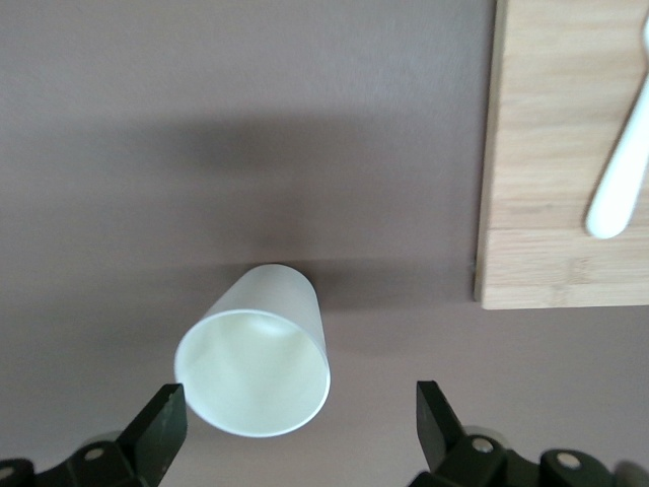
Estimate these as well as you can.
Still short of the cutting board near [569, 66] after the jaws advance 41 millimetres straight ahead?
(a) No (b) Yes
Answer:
(b)
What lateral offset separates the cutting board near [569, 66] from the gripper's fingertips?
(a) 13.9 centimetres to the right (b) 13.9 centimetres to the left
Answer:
(a)
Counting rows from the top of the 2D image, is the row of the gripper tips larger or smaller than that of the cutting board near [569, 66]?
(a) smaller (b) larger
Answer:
(b)
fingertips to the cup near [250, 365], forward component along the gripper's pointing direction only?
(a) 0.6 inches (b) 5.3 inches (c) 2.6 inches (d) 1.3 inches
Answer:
(c)
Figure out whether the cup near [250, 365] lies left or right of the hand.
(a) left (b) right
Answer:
(a)
